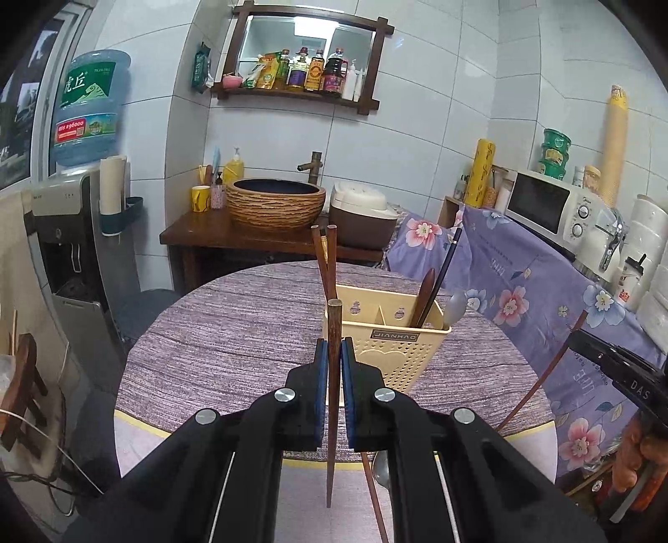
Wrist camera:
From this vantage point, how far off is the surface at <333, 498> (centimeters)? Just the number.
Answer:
20.7
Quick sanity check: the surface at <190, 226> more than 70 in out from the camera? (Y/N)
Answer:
N
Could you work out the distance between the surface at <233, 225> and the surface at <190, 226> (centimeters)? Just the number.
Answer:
16.4
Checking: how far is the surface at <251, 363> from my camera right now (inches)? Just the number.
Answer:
14.3
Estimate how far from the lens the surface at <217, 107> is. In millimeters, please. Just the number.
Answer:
901
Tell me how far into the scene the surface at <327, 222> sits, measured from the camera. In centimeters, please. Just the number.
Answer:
102.1
